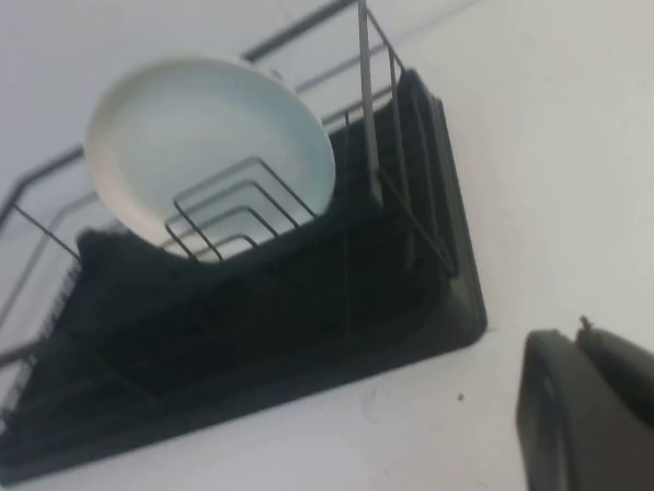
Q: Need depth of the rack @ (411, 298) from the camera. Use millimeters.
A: around 394 mm
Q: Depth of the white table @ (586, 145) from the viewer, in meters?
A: around 0.462 m
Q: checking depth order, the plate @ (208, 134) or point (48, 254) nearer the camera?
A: the plate @ (208, 134)
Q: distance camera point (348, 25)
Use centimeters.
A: around 71.8 cm
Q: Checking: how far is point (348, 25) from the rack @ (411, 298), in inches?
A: around 16.6 in
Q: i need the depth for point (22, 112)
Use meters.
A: around 0.790 m
